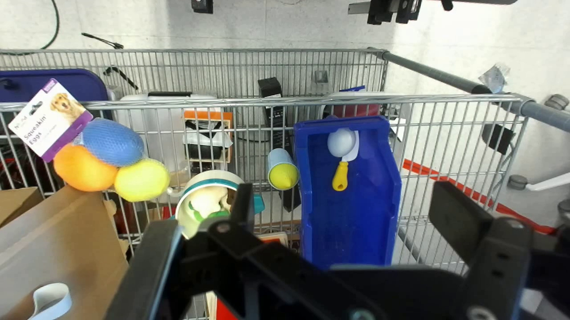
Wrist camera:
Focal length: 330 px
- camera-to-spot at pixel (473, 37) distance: 123 centimetres
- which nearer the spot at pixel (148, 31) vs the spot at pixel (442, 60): the spot at pixel (148, 31)
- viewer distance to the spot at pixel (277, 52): 110 centimetres
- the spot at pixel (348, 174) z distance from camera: 57 centimetres
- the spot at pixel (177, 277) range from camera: 10 centimetres
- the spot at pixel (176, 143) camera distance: 93 centimetres
